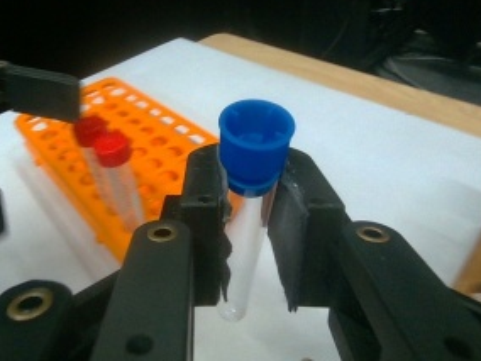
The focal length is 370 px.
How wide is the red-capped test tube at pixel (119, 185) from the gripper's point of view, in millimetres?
20 millimetres
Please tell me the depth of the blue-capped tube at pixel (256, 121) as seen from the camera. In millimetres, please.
74 millimetres
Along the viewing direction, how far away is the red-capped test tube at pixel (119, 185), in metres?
0.217 metres
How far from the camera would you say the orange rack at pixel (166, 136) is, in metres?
0.331 metres
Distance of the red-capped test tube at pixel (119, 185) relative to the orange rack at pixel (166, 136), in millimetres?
120 millimetres
